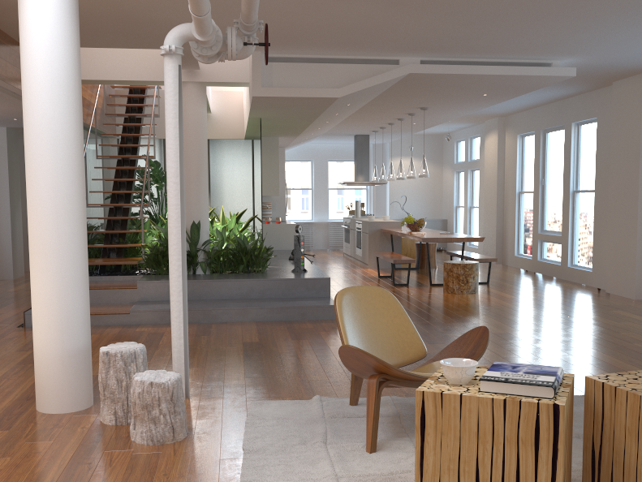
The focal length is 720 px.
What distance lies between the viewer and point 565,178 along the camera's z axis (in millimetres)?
10815

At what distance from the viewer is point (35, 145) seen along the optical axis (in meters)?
4.13

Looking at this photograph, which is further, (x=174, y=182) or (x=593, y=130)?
(x=593, y=130)

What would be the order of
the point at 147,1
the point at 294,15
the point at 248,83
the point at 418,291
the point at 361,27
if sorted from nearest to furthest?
the point at 147,1 < the point at 294,15 < the point at 361,27 < the point at 248,83 < the point at 418,291

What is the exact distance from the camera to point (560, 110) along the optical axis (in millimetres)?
10977

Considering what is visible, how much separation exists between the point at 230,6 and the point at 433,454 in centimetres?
399

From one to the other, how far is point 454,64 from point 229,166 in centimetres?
591

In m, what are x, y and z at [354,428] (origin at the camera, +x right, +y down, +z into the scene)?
(0.18, 1.02, 3.89)

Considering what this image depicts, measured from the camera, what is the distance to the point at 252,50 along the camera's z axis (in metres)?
5.00

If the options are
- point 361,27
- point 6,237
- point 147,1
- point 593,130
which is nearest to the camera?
point 147,1

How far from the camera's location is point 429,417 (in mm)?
2731

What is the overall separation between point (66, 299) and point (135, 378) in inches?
31.6

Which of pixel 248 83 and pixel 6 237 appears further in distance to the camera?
pixel 6 237

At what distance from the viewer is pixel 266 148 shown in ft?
39.7

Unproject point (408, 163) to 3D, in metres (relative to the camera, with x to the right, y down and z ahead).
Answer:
(2.07, -1.83, 17.04)

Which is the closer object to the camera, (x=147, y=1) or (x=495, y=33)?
(x=147, y=1)

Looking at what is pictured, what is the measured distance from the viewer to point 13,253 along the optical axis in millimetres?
11325

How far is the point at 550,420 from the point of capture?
2.55 meters

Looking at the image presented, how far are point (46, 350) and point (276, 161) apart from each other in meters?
8.24

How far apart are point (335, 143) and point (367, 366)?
1377cm

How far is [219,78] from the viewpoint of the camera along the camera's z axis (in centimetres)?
831

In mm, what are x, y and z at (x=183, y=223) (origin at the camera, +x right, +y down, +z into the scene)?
(-851, -107, 4489)

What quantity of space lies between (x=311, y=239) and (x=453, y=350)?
43.8 ft
